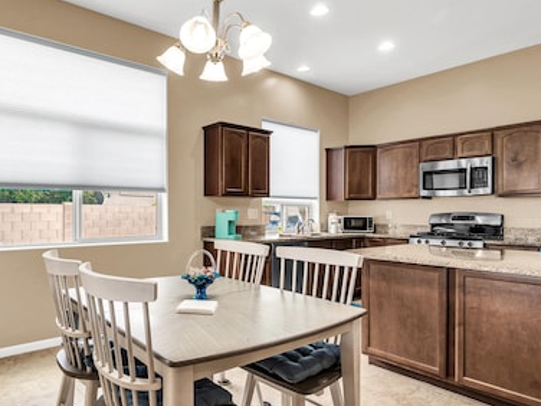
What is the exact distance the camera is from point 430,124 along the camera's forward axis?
19.5 ft

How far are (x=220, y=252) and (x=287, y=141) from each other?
2.30m

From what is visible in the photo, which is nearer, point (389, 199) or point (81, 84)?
point (81, 84)

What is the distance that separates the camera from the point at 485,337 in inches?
108

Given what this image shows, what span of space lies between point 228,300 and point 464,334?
5.67ft

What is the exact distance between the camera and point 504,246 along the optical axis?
16.7ft

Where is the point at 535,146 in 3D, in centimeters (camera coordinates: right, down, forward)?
(287, -62, 491)

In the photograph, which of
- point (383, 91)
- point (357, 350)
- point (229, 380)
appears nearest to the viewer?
point (357, 350)

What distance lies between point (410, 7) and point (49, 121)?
11.6ft

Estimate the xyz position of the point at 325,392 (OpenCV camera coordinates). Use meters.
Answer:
(0.37, 1.35, 2.82)

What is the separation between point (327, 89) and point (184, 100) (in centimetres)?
286

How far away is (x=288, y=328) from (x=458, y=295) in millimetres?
1702

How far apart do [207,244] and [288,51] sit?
2.51 m

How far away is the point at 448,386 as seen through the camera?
9.66ft

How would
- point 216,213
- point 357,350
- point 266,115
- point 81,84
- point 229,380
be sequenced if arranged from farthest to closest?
point 266,115
point 216,213
point 81,84
point 229,380
point 357,350

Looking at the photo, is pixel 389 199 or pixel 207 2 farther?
pixel 389 199

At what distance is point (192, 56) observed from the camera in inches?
170

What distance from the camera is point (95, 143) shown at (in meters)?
3.48

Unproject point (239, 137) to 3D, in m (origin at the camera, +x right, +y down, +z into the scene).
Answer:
(-0.39, -0.76, 4.50)

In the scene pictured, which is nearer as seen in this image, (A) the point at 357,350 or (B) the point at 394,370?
(A) the point at 357,350

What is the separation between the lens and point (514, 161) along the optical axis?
504 centimetres

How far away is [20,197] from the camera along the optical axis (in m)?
3.04

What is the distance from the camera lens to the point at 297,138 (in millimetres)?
5909
